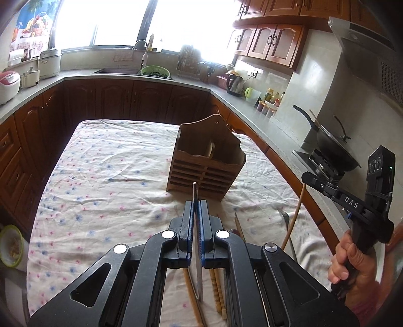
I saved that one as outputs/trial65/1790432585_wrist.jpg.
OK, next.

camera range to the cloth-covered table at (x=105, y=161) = 369 mm
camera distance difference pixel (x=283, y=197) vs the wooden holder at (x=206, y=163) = 150 mm
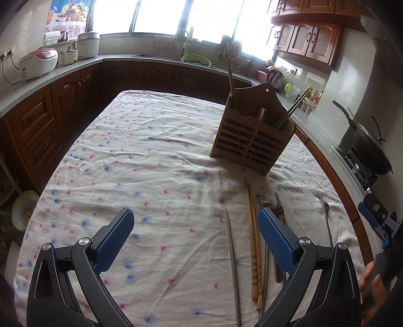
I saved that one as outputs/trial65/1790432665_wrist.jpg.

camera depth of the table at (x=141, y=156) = 288 mm
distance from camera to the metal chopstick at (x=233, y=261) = 181 mm
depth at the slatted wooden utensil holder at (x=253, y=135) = 283 mm
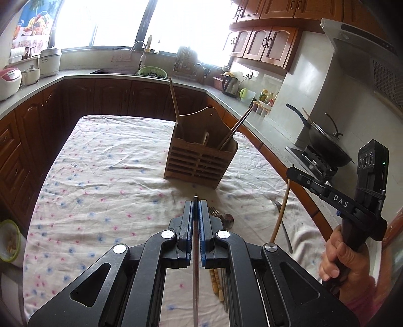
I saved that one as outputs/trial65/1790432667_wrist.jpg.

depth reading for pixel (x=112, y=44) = 1323 mm
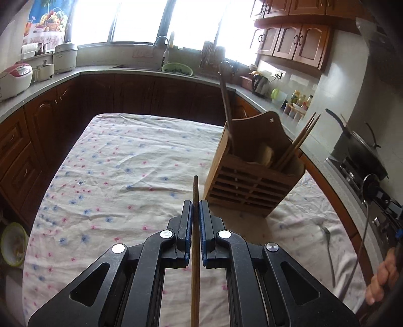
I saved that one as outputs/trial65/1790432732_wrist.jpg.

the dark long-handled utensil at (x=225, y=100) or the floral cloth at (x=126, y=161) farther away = The floral cloth
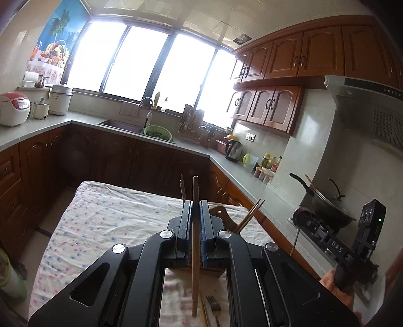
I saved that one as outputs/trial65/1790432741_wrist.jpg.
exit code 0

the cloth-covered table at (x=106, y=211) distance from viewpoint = 421 mm
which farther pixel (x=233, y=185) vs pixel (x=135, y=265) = Pixel (x=233, y=185)
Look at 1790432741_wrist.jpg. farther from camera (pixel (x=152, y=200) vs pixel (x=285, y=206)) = Pixel (x=285, y=206)
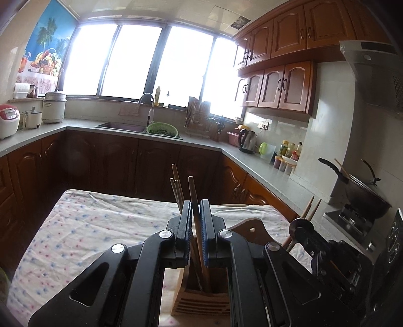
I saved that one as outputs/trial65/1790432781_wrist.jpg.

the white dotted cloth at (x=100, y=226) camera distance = 303 mm
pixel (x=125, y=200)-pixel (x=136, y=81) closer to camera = Pixel (x=125, y=200)
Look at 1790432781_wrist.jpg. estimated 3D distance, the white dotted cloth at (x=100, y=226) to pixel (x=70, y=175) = 1243 mm
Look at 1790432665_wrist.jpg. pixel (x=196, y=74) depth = 1210 mm
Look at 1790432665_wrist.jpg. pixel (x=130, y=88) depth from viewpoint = 1260 mm
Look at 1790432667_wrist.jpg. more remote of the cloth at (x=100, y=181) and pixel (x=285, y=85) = Pixel (x=285, y=85)
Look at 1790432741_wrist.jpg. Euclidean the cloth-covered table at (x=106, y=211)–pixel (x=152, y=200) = 197 mm
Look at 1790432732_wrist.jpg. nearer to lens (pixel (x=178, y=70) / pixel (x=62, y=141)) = Pixel (x=62, y=141)
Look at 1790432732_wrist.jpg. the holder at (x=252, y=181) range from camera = 232 mm
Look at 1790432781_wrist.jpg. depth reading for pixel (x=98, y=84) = 1518 mm
